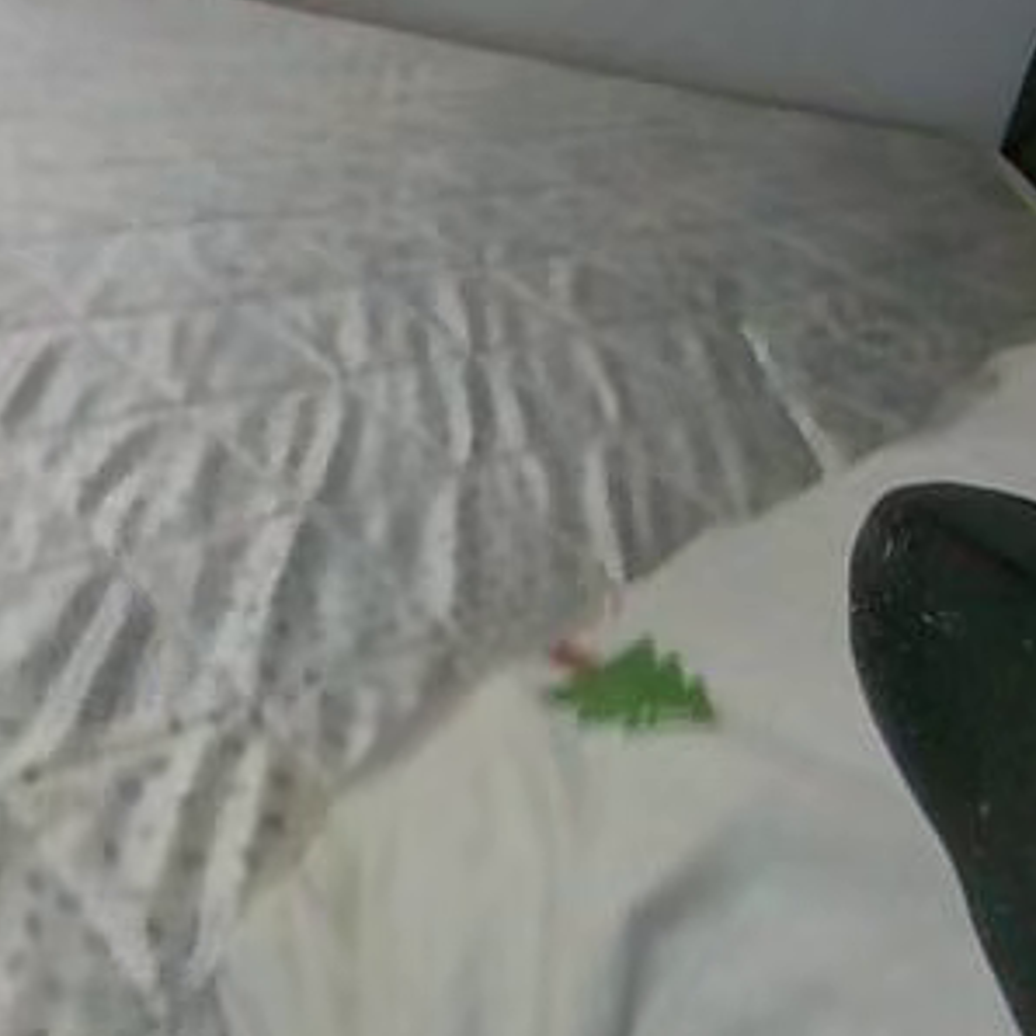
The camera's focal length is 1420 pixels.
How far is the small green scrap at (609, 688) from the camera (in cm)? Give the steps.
Real size ≈ 3.8 cm
Endpoints: (550, 697), (698, 677)
Size in the image = √((698 - 550)² + (697 - 677)²) = 149 px
Distance = focal length × real size / size in the image = 1420 × 3.8 / 149 = 36.2 cm
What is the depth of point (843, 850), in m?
0.301
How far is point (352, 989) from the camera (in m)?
0.324
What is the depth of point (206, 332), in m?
0.752
